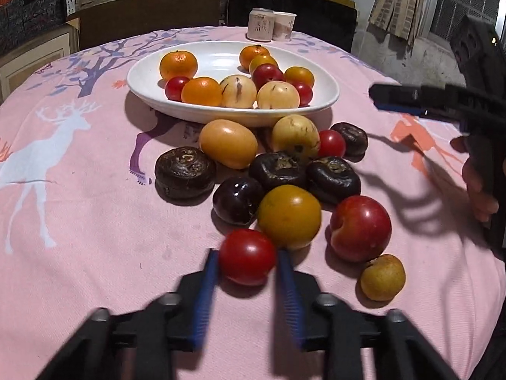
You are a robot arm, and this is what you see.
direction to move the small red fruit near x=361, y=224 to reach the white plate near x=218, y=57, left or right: left
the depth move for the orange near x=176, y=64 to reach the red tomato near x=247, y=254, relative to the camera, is closer
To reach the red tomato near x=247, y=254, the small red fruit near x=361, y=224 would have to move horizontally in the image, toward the left.
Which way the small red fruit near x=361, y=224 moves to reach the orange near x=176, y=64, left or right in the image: left.
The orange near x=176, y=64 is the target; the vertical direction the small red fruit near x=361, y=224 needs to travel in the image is up.
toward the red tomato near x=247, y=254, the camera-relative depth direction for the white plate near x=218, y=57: closer
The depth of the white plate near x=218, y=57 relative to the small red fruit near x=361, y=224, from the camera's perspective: farther.
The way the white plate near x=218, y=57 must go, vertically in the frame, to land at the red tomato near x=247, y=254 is down.
